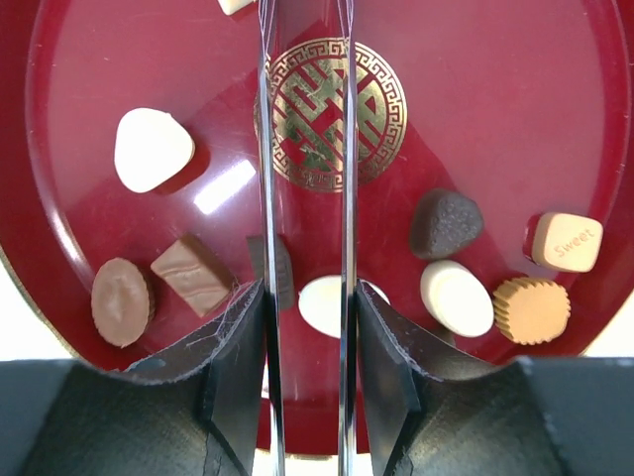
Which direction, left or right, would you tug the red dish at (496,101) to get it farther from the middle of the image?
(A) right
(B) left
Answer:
(A) right
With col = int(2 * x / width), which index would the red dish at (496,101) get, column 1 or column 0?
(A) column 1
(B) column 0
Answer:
(A) column 1
